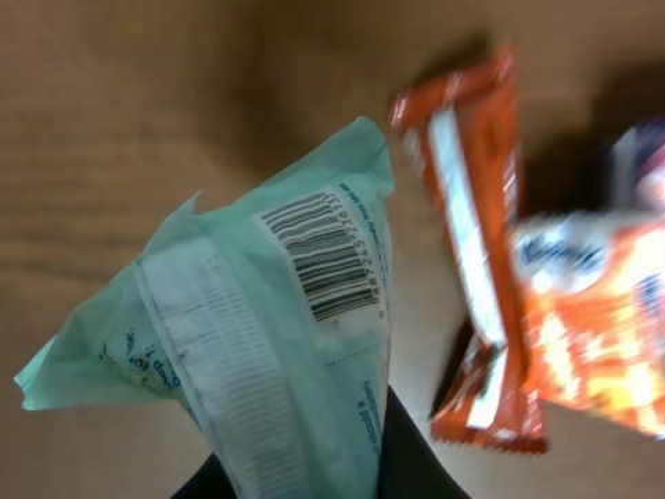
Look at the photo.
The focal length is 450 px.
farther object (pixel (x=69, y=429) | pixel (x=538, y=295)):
pixel (x=69, y=429)
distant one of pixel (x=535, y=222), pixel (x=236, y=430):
pixel (x=535, y=222)
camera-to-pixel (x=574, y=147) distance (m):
0.21
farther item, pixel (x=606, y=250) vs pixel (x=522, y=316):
pixel (x=522, y=316)
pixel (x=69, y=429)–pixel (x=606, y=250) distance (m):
0.24
